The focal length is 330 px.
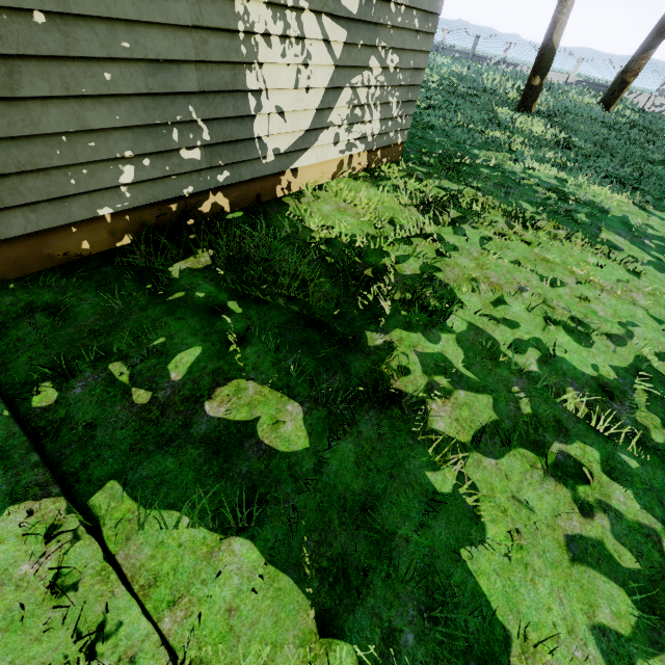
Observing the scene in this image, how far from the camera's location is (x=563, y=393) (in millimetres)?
3094

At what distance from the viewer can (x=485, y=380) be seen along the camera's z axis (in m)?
3.06

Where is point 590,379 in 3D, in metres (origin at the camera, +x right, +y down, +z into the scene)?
(2.55, 0.47, 3.28)

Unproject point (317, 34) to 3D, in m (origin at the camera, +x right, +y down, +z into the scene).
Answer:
(-0.19, -3.71, 4.14)

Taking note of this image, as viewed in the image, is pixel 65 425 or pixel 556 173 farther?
pixel 556 173

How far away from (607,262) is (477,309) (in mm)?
3155

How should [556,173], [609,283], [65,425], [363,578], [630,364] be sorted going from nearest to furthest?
[363,578] → [65,425] → [630,364] → [609,283] → [556,173]

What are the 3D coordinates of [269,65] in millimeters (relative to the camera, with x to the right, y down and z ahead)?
(-735, -3117, 3889)

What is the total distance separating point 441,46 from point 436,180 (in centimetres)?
3930

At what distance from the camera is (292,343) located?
9.92 feet

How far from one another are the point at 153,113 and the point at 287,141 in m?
1.92

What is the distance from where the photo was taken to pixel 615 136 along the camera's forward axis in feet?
44.7

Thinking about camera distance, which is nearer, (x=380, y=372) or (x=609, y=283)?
(x=380, y=372)

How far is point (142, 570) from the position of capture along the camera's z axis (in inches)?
68.2

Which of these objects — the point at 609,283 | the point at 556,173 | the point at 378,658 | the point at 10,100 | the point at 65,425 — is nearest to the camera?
the point at 378,658

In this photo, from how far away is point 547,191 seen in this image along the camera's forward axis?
7426 mm

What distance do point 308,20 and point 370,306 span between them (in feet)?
11.6

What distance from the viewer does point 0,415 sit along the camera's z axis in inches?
84.4

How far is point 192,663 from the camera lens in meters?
1.53

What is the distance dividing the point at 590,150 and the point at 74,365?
15.7m

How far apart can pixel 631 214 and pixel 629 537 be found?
25.3 feet

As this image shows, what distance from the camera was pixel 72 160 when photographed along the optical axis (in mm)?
2922

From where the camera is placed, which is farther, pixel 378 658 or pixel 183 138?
pixel 183 138
